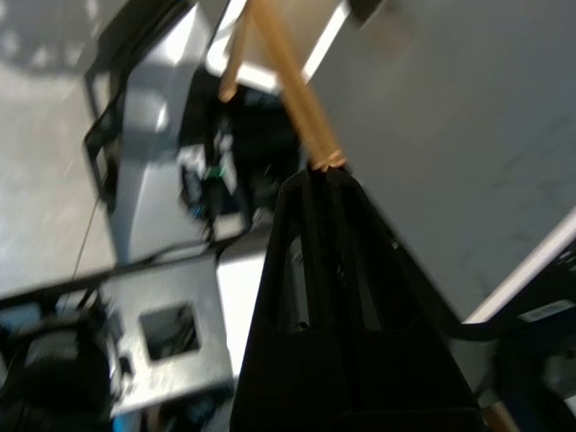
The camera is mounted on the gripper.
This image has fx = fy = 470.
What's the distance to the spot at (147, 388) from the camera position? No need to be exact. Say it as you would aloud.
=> Four hundred seventy-eight millimetres
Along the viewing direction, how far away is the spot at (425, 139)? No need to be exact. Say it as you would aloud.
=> Two hundred seventy-five millimetres
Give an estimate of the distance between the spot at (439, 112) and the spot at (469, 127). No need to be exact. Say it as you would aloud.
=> Twenty-four millimetres
